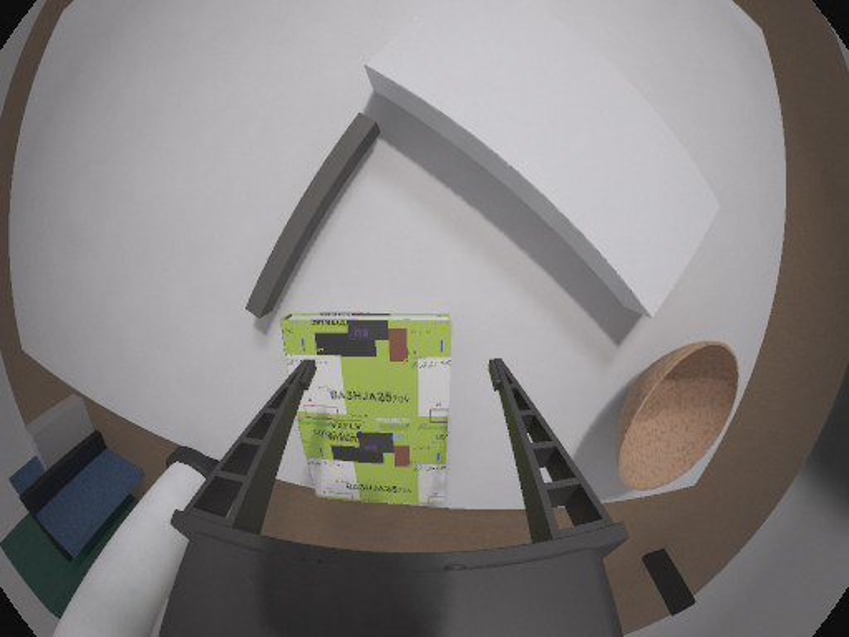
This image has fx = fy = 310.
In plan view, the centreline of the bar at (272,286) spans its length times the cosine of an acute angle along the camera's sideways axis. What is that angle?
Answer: 56 degrees
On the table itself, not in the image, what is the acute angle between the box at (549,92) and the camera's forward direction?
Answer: 52 degrees
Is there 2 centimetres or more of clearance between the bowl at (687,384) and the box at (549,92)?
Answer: Yes
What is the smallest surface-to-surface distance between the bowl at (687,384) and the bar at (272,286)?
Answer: 25 centimetres
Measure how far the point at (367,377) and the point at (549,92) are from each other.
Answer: 22 centimetres
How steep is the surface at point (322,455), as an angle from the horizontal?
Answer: 0 degrees
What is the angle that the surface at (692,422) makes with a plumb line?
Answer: 37 degrees
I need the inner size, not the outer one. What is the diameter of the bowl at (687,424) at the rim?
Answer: 14 centimetres
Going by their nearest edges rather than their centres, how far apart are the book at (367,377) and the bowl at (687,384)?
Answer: 13 centimetres
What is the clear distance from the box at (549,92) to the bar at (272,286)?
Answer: 2 centimetres
